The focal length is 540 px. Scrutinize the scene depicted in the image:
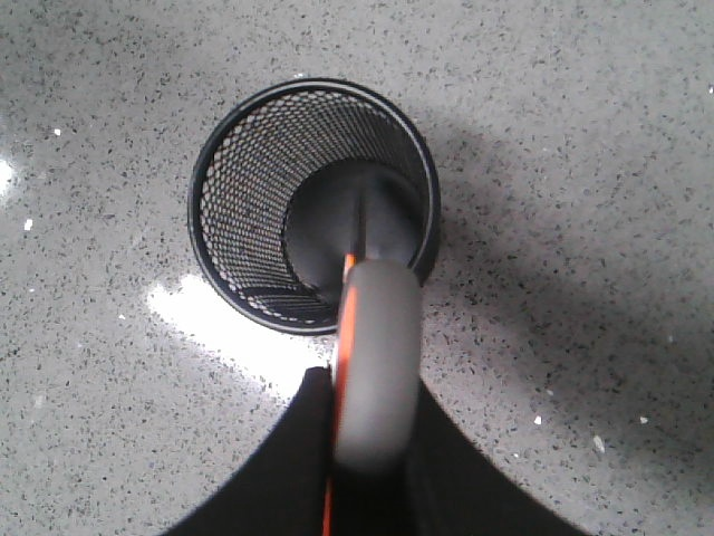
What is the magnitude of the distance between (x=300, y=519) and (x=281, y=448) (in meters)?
0.02

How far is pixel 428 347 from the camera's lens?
0.893 feet

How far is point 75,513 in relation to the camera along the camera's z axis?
11.59 inches

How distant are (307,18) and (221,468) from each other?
0.24 m

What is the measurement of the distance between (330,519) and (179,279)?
0.24m

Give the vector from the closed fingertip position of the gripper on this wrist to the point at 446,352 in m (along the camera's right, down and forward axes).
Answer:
(0.042, 0.016, 0.153)

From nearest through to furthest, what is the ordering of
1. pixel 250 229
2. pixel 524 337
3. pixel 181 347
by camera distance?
pixel 250 229, pixel 524 337, pixel 181 347

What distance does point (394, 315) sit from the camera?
8.1 centimetres

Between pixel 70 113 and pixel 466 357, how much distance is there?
0.26 metres

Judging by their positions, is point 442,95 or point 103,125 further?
point 103,125

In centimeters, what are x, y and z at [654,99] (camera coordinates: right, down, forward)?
(14.1, -7.5, 26.6)

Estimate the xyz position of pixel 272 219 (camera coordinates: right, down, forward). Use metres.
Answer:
(-0.043, -0.018, 0.263)

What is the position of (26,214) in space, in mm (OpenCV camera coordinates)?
(-192, -24, 316)

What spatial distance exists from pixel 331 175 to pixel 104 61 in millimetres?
159

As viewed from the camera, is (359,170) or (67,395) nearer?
(359,170)

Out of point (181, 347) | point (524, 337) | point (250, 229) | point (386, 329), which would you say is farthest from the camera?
point (181, 347)

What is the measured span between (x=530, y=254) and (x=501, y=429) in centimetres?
8.5

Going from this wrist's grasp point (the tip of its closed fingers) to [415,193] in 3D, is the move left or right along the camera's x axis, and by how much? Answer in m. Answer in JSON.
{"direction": "right", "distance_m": 0.025}

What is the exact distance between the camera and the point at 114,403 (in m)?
0.30

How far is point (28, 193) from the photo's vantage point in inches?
12.50

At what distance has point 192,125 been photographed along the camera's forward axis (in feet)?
1.00

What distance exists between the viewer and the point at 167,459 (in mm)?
289

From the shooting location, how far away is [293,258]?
27.4cm

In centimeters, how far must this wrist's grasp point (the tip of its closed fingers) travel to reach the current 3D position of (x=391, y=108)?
11.0

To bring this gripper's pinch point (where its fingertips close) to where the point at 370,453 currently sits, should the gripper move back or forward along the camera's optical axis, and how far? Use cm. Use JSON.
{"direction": "back", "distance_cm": 4.1}

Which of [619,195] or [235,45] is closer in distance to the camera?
[619,195]

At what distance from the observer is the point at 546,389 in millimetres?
261
